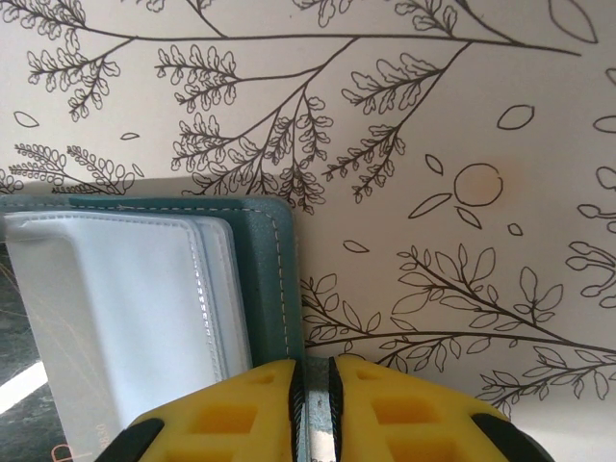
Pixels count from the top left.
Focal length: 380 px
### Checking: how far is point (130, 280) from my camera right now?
9.2 cm

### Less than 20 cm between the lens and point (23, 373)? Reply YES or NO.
YES

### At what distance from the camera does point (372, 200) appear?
8.0 cm

